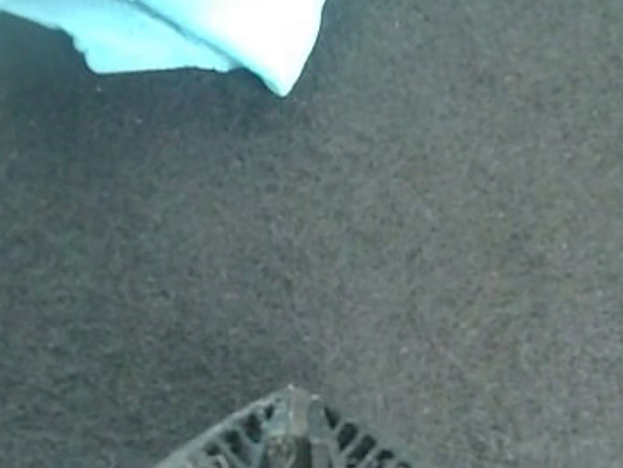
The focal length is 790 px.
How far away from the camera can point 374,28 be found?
161 mm

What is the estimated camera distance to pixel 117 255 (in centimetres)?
15.6

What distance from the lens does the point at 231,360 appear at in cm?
15.0

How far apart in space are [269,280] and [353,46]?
1.96 inches

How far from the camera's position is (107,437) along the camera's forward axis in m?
0.149

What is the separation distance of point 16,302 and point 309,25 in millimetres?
78

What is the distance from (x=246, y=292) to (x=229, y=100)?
0.039 metres

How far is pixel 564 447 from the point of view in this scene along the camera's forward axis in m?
0.142

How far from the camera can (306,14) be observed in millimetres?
152

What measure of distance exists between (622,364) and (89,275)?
0.103 metres

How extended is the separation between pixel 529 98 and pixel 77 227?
92mm

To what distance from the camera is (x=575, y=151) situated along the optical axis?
15.3 cm

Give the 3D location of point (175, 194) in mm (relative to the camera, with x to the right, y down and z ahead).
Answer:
(-27, -8, 158)

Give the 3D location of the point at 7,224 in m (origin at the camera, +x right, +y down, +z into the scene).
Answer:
(-0.060, -0.002, 0.159)

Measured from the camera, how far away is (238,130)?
0.522ft

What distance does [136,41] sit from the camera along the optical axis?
6.17 inches

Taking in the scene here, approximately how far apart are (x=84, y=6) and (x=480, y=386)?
0.337ft

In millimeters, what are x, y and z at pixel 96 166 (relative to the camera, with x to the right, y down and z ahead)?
(-43, -13, 160)
